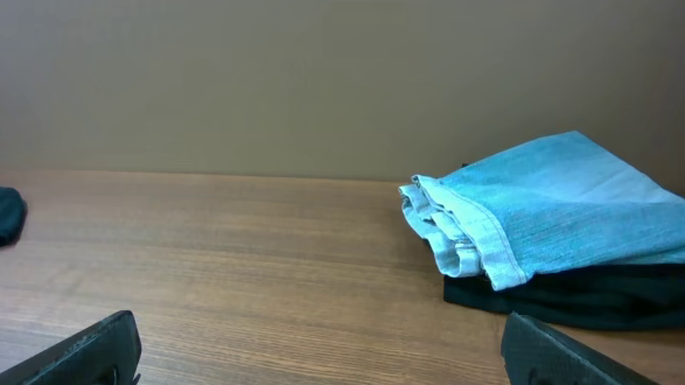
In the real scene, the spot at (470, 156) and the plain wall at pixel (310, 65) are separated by 11.1 inches, point to point.
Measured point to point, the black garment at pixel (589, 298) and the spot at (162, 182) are 25.2 inches apart.
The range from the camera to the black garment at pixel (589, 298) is 13.6 inches.
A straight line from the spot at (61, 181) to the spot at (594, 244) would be 32.9 inches long.
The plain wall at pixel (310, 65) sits 22.3 inches from the camera.
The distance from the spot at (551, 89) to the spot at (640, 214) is 9.1 inches.
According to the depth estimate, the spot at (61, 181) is 27.1 inches from the camera.
